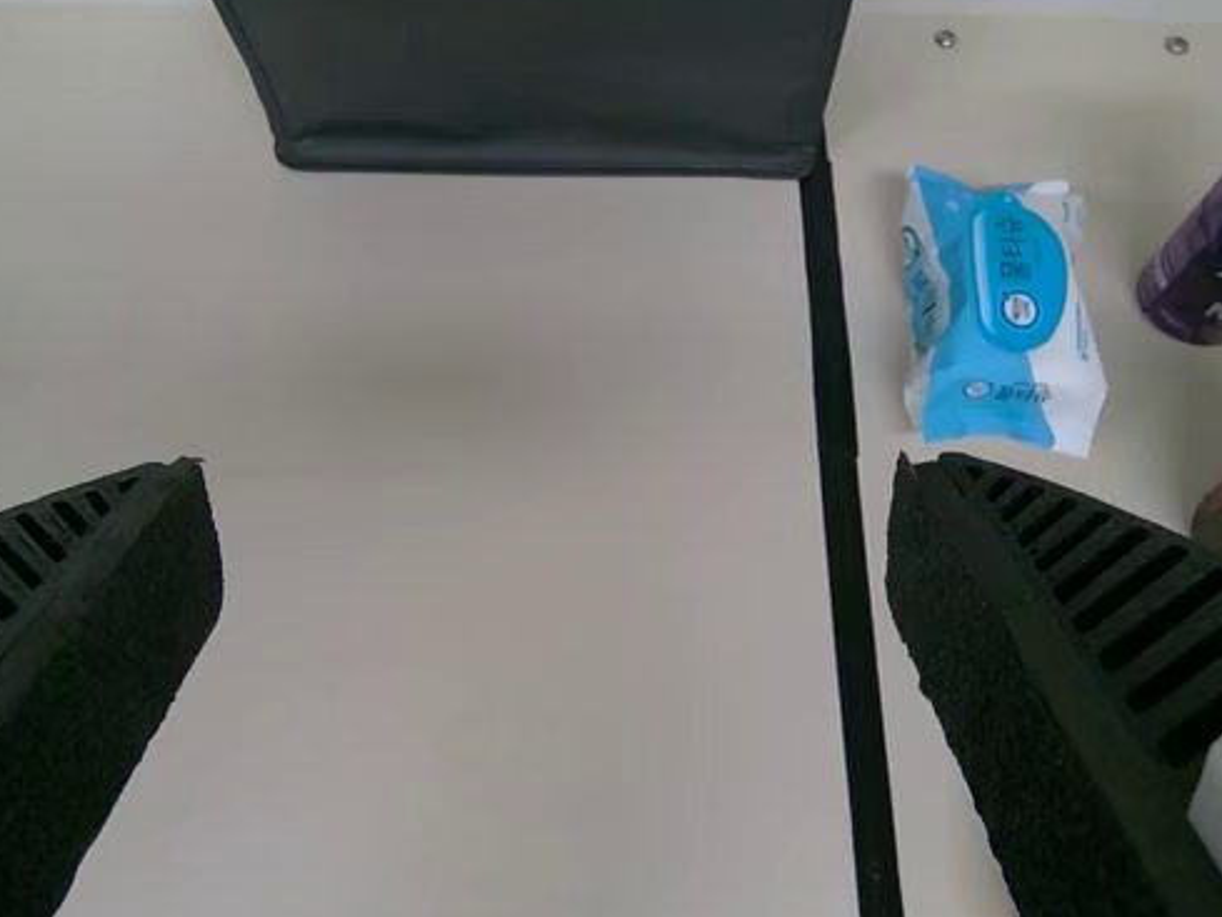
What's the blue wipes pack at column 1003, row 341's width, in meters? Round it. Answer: roughly 0.08 meters
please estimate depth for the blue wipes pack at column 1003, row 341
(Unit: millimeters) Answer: I'd estimate 440 millimeters.
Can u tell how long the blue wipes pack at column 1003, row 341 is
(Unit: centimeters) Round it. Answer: It comes to about 12 centimeters.
